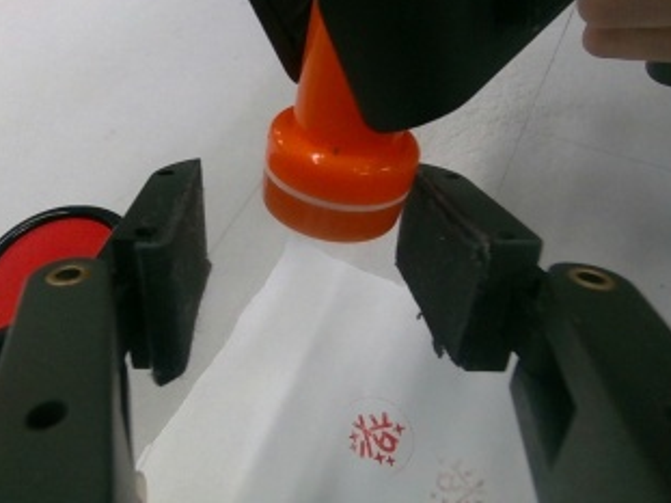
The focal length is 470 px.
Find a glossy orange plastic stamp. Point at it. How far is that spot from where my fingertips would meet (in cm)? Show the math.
Where the fingertips would meet: at (292, 223), depth ≈ 10.8 cm
Glossy orange plastic stamp: at (339, 167), depth ≈ 7.5 cm
Ahead = object depth - fingertip depth = 7.5 - 10.8 = -3.3 cm
Right of the fingertips ≈ 0.6 cm
Down from the fingertips ≈ -0.8 cm
Straight-line distance = sqrt(ahead^2 + right^2 + down^2) = sqrt((-3.3)^2 + 0.6^2 + (-0.8)^2) = 3.4 cm
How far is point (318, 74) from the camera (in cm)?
6.9
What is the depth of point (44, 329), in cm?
6.3
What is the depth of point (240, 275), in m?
0.18
